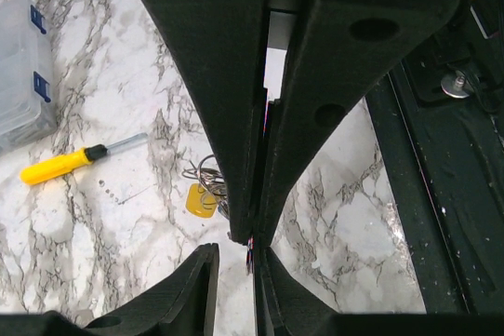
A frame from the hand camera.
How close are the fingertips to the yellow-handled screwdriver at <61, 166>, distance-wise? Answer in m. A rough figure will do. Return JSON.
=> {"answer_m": 0.31}
